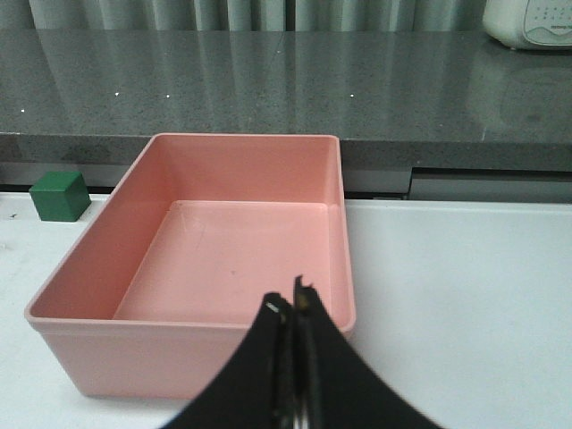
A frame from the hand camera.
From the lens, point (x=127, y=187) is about 48.0 cm away.
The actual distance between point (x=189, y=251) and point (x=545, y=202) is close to 48.9 cm.
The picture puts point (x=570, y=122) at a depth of 61.1 cm.
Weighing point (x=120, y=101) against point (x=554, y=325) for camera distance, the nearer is point (x=554, y=325).
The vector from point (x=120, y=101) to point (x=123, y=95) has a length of 2.9 cm.
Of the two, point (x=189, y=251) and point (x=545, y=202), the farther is point (x=545, y=202).
